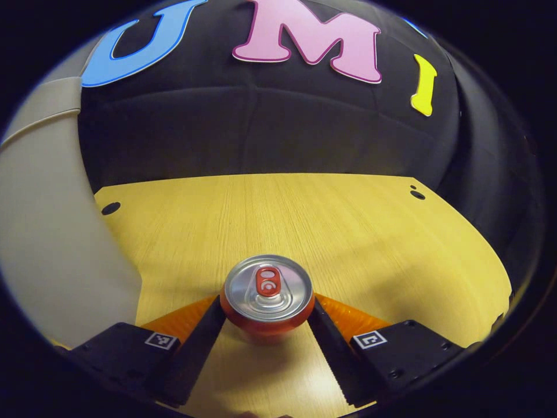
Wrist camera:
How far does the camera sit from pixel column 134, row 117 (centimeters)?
27.8 cm
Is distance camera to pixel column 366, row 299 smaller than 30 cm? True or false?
true
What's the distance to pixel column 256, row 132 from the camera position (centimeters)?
40.1 cm
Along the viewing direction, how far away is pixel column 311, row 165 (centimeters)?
51.4 cm
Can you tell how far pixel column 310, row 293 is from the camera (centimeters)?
11.3 cm
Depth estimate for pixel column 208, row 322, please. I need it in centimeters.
9.3 cm
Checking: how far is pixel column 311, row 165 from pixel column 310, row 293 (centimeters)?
45.6 cm
